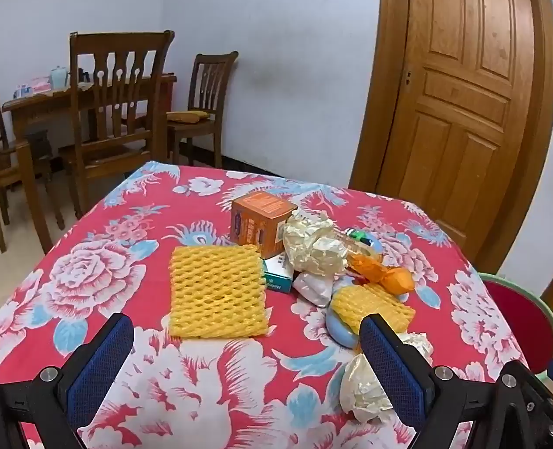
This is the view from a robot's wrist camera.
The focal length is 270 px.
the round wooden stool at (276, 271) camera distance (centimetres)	No round wooden stool visible
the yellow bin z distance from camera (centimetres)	No yellow bin visible
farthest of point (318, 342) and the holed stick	Holed stick not found
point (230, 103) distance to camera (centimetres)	178
